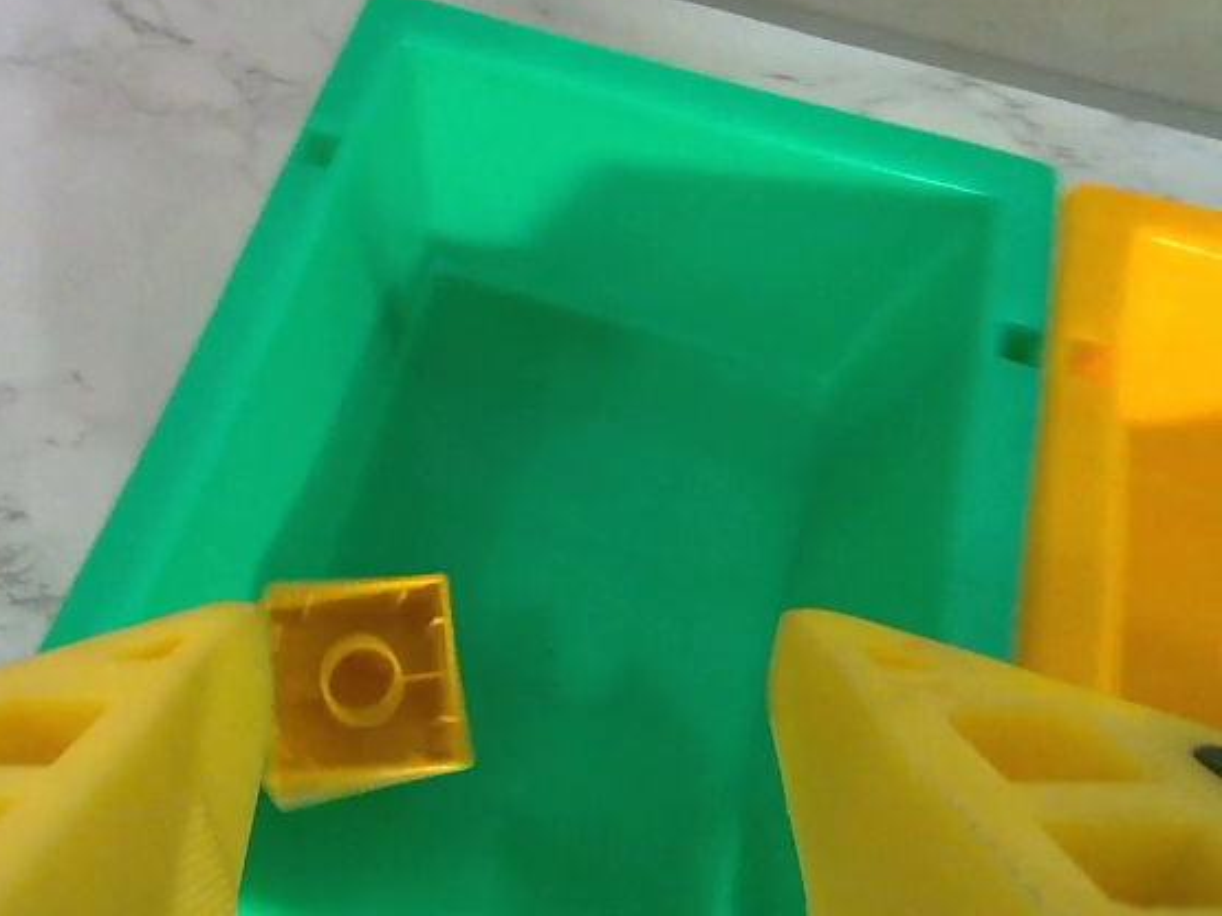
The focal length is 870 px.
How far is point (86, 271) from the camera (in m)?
0.216
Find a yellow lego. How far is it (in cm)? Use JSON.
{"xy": [368, 696], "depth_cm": 14.3}
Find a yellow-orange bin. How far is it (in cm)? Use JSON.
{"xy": [1113, 342], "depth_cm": 12.8}
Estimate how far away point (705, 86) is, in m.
0.144
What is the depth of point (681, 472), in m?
0.198
